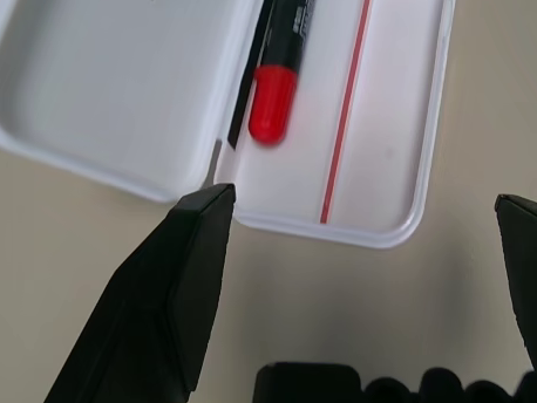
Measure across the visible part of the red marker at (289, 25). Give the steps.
Actual size ≈ 1.8 cm
Endpoints: (268, 20), (307, 29)
Apparent size = √((307 − 268)² + (29 − 20)²) = 40 px
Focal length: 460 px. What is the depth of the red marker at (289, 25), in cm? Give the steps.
Depth = focal length × actual size ÷ apparent size = 460 × 1.8 ÷ 40 = 20.7 cm
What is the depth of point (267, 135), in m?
0.20
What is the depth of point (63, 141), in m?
0.15
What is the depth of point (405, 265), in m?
0.18
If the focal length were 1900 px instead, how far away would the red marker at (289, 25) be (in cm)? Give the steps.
Depth = focal length × actual size ÷ apparent size = 1900 × 1.8 ÷ 40 = 85.5 cm
